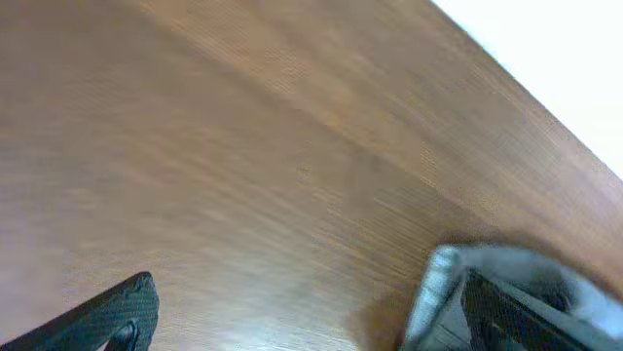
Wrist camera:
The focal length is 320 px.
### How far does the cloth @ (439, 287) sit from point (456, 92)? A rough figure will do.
0.19 m.

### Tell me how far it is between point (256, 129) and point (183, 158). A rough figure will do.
0.06 m.

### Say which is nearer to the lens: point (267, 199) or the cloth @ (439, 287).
Point (267, 199).

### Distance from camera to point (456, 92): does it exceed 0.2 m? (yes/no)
Yes.

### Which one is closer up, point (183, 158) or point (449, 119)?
Point (183, 158).

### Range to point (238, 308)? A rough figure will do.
0.24 m.

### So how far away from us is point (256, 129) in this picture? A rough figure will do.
0.24 m.

